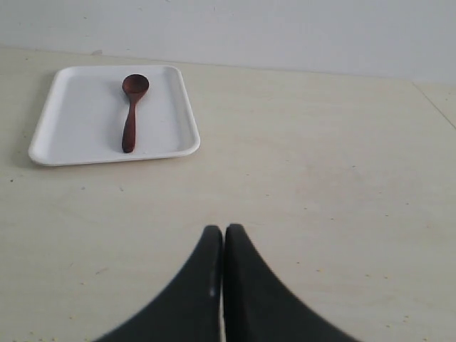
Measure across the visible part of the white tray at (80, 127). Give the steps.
Physical size ≈ 19.5 cm
Opposite edges: (41, 117), (190, 108)
Apparent size = √((190 - 41)² + (117 - 108)²) = 149 px
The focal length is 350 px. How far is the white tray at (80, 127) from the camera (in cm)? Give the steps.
Depth = focal length × physical size / apparent size = 350 × 19.5 / 149 = 45.8 cm
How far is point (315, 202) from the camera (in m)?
0.387
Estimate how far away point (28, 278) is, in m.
0.289
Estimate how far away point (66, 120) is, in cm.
47.3
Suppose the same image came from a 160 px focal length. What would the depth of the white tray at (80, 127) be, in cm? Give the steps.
Depth = focal length × physical size / apparent size = 160 × 19.5 / 149 = 20.9 cm
